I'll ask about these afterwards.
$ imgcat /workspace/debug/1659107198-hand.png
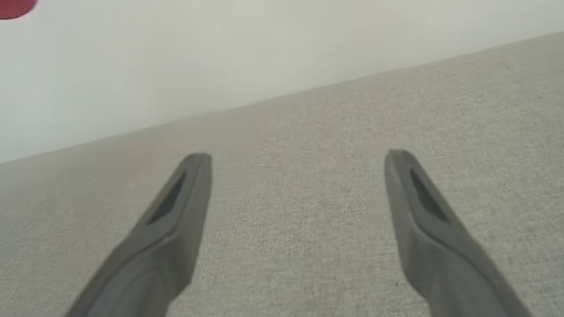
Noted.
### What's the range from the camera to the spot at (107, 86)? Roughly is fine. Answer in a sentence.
I'd say 667 mm.

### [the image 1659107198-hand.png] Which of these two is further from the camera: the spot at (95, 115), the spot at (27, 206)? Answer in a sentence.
That would be the spot at (95, 115).

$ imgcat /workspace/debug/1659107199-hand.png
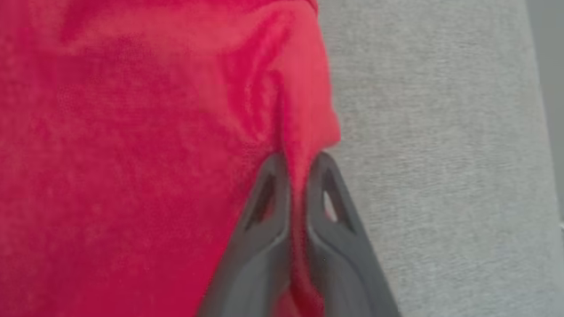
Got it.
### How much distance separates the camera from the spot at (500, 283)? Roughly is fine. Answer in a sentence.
It's about 197 mm away.

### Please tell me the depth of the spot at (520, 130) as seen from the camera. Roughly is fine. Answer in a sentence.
It's roughly 214 mm from the lens.

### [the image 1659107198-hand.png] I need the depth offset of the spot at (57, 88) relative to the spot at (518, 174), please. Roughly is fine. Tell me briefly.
423 mm farther.

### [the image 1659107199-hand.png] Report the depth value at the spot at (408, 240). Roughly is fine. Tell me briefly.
About 180 mm.

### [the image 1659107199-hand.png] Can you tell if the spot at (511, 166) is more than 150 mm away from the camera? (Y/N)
Y

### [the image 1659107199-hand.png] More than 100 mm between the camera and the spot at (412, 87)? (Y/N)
Y

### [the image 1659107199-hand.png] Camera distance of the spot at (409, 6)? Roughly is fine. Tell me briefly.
Somewhere near 197 mm.

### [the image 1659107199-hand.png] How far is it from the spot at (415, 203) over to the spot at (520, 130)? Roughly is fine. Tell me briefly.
Somewhere around 79 mm.

